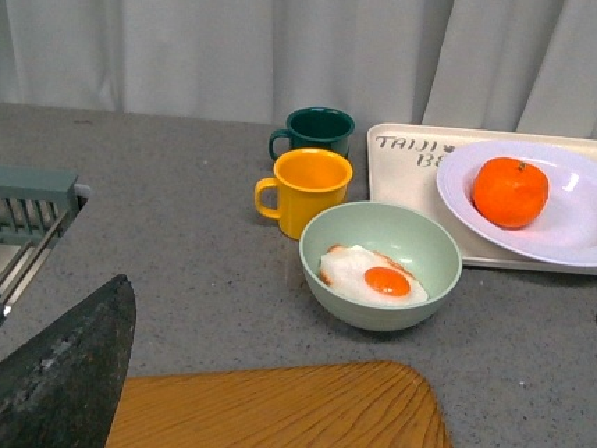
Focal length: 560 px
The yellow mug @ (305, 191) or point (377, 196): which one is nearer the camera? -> The yellow mug @ (305, 191)
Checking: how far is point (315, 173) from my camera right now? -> 57.4 cm
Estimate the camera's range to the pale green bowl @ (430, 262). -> 49.2 cm
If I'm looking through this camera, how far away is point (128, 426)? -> 37.6 cm
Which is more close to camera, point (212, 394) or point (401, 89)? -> Point (212, 394)
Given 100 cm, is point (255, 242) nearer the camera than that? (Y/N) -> Y
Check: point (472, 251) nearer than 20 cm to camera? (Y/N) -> N
